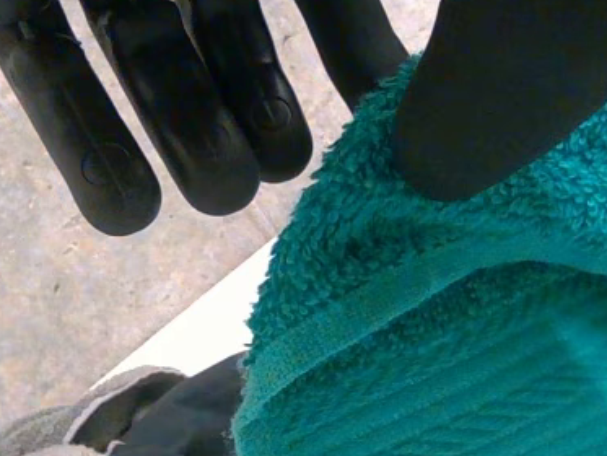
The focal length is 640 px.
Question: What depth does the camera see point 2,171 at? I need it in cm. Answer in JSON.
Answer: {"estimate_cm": 57.9}

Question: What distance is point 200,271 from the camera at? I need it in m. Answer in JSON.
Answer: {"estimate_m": 0.671}

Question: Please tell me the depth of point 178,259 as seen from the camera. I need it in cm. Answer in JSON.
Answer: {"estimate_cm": 65.9}

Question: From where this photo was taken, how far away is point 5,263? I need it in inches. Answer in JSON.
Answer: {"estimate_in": 23.2}

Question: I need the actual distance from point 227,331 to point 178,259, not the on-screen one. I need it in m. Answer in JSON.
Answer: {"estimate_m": 0.132}

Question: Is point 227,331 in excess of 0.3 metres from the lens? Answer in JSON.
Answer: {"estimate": true}

